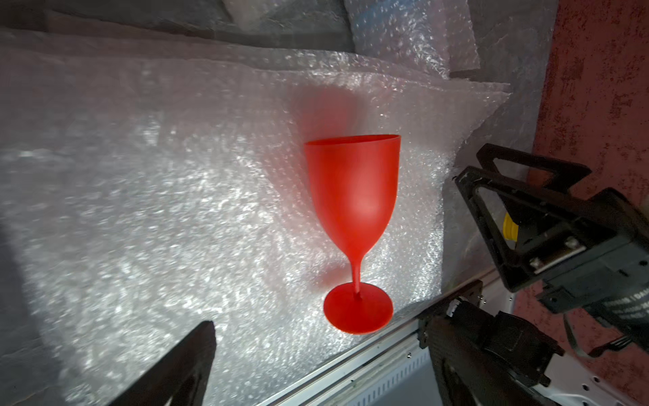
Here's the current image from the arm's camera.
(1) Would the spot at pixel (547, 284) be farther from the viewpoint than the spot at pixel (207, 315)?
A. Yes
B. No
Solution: B
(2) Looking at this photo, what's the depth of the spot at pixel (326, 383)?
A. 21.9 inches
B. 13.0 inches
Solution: B
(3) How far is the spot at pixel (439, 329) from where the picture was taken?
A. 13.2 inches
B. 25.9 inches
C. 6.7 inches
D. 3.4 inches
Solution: D
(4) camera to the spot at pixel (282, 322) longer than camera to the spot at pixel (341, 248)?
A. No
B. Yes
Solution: B
